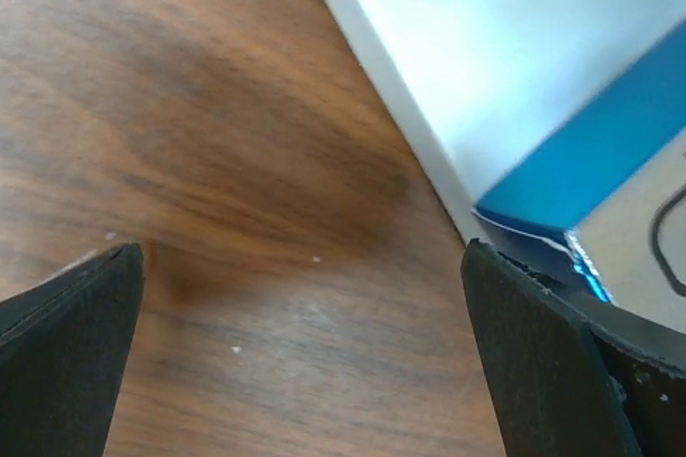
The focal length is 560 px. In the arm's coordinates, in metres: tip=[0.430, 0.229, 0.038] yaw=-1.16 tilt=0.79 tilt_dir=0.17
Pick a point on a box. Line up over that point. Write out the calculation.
Box: pixel (628, 205)
Where the gripper would land: (285, 236)
Offset right in the picture ≈ 0.061 m
Offset up in the picture ≈ 0.017 m
Picture right, in the arm's axes = (cos(yaw), sin(yaw)) = (cos(-1.16), sin(-1.16)) = (0.399, -0.917)
Picture up, in the arm's axes = (-sin(yaw), cos(yaw)) = (0.917, 0.399)
Move = offset right * picture right + offset up * picture up = 0.061 * (0.399, -0.917) + 0.017 * (0.917, 0.399) = (0.040, -0.049) m
Target = tip + move = (0.430, 0.229) + (0.040, -0.049) = (0.470, 0.180) m
Length of the move = sqrt(0.040^2 + (-0.049)^2) = 0.063 m
Lined up before the move (within 0.02 m)? 0.063 >= 0.02, so no
